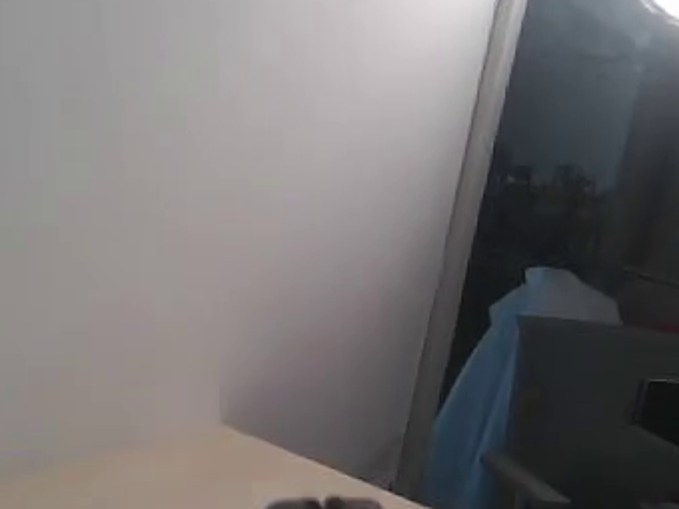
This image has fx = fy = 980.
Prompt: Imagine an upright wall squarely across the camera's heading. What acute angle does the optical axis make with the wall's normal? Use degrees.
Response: 7

